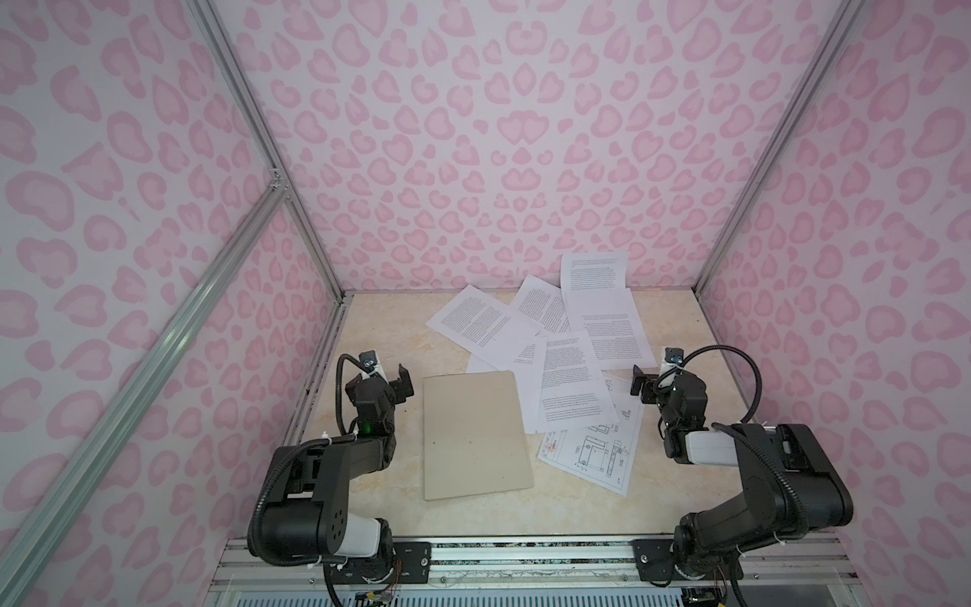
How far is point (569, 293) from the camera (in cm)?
120.9
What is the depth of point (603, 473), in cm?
86.1
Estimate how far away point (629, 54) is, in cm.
78.6
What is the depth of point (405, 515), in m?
0.815
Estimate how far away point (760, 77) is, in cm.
80.0
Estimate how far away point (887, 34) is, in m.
0.657
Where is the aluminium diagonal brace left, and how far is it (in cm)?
(111, 405), 54.5 cm
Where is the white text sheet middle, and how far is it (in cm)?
(534, 291), 123.4 cm
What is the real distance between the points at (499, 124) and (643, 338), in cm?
70.0
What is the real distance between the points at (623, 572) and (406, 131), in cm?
105.5
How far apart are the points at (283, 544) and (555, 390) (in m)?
0.692
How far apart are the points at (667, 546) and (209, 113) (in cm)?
123.7
